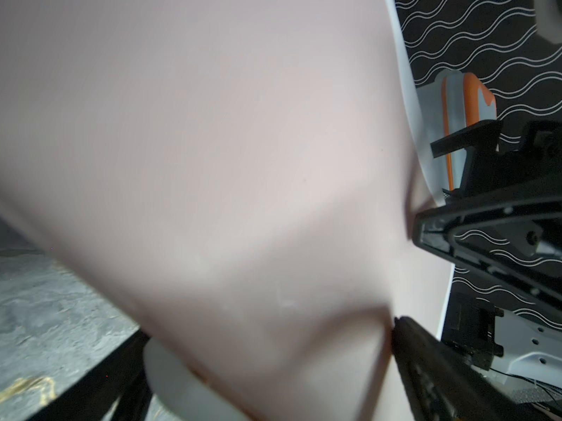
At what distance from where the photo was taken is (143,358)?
81 millimetres

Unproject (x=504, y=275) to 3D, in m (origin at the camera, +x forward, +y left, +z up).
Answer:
(0.109, -0.103, -0.028)

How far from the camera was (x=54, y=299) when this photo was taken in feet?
0.47

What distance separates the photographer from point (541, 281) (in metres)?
0.10

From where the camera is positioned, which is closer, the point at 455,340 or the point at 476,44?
the point at 455,340

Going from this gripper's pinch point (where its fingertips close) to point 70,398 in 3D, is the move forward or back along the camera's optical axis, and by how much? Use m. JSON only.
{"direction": "back", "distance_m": 0.036}

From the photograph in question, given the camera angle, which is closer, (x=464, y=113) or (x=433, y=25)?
(x=464, y=113)

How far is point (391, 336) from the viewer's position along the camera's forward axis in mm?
103

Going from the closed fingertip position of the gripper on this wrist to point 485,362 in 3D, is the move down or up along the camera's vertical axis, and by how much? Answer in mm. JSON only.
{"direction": "down", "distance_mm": 144}

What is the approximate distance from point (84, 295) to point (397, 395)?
181mm

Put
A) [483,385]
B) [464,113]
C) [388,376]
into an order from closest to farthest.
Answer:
[483,385] < [388,376] < [464,113]

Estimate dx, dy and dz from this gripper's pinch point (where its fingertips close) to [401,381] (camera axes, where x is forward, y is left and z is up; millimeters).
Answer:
(7, -51, -23)

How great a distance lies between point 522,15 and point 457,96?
35.6cm

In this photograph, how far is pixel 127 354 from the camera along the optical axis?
7.6 centimetres

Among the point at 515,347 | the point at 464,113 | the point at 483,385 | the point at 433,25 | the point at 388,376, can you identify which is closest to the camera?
the point at 483,385

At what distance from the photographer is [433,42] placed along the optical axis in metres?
0.51

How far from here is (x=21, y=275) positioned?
5.22 inches

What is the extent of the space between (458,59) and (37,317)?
2.385 ft

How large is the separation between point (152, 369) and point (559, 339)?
16.44 inches

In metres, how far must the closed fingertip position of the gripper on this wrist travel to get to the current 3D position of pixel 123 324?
0.13

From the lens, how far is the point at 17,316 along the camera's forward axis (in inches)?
5.20

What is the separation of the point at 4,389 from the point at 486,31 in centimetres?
76.8

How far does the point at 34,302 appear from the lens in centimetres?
13.6

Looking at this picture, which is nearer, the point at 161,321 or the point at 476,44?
the point at 161,321

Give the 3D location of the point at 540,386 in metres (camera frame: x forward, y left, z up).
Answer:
(0.298, -0.320, -0.203)

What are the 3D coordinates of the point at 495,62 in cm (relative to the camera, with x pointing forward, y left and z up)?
(45.3, -42.8, 27.5)

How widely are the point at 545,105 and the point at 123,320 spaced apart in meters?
0.69
